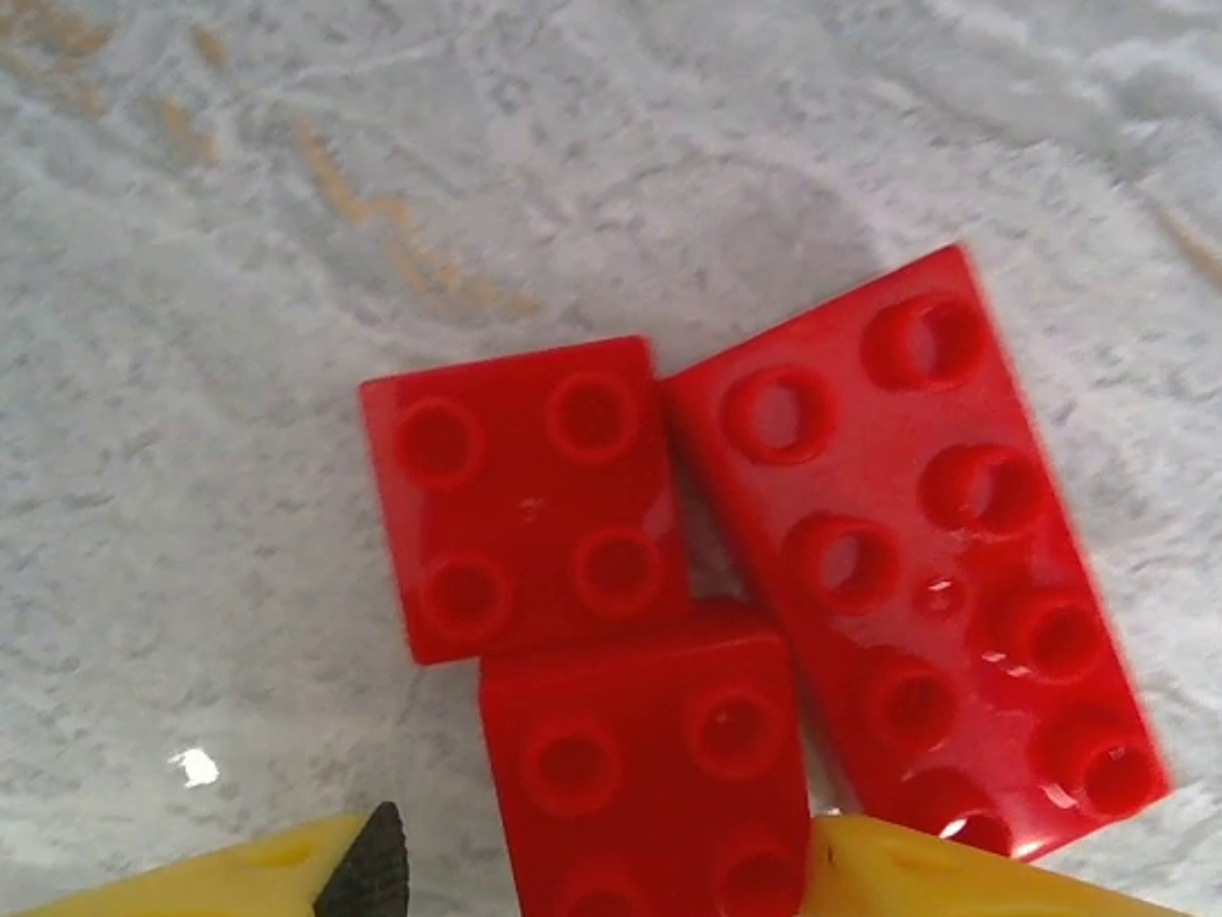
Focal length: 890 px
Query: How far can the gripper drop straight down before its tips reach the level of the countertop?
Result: ~18 millimeters
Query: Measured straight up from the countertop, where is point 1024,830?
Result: ~19 millimeters
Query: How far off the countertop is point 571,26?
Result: ~0 millimeters
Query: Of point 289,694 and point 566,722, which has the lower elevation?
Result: point 289,694
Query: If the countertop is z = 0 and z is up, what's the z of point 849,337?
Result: ~18 millimeters
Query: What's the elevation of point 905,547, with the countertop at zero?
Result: ~18 millimeters
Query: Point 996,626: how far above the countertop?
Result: ~18 millimeters
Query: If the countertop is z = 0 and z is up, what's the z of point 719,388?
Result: ~17 millimeters
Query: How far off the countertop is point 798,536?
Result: ~18 millimeters
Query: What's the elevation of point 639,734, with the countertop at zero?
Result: ~19 millimeters
